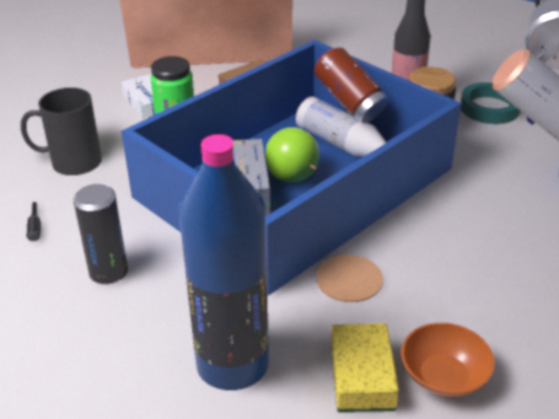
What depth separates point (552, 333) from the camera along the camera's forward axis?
0.99 metres

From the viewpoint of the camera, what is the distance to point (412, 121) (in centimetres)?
126.0

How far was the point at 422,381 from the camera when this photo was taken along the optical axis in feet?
2.92

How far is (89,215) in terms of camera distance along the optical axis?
38.75 inches

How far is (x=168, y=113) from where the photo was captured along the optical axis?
117.4 centimetres

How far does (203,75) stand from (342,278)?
0.61m

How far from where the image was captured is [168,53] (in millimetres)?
1514

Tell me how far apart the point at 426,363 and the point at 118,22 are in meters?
1.08

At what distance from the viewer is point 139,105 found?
4.517 ft

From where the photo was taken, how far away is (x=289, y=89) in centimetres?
134.8

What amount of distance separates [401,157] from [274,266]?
0.25 m

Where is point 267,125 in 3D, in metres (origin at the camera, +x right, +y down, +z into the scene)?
(-0.021, -0.141, 1.350)

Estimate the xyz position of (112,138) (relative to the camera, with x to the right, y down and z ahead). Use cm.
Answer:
(-28.1, -12.0, 134.2)

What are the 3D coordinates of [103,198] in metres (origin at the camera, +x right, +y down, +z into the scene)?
(-0.218, -0.014, 0.990)

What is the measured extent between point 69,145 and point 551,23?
71.0 centimetres

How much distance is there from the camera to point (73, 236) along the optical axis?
3.746 ft
